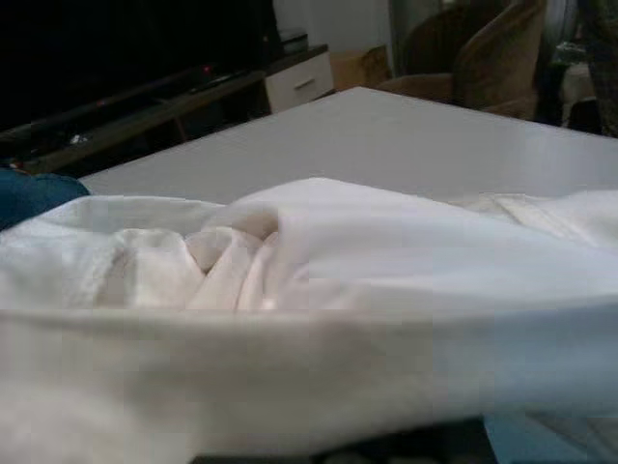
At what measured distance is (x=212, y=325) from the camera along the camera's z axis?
64mm

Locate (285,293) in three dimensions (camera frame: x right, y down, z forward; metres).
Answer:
(-0.006, 0.014, 0.091)

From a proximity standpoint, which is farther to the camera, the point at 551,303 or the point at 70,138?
the point at 70,138

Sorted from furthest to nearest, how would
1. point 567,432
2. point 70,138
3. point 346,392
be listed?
point 70,138 > point 567,432 > point 346,392

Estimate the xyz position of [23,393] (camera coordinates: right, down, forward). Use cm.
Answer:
(-5.2, 2.9, 7.0)

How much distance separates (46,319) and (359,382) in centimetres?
6.0

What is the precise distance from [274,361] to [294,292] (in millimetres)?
30

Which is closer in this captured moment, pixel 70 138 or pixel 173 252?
pixel 173 252

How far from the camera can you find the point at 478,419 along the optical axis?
59 mm

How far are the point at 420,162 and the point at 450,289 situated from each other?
33.2 centimetres

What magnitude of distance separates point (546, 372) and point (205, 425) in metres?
0.057

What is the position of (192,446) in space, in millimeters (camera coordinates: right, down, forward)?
(-19, 35, 63)

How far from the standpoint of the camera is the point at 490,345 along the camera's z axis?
0.206 feet

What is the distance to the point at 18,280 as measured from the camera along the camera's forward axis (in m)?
0.102

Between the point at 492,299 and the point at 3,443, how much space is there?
0.095 metres

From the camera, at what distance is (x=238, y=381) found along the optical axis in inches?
2.45

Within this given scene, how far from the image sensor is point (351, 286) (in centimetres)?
8.9

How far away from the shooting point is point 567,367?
0.066 metres

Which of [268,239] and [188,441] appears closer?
[188,441]

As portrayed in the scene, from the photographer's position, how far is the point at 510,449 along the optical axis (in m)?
0.095

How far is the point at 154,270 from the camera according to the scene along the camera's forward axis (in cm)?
9.8

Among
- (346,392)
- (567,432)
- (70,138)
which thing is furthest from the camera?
(70,138)
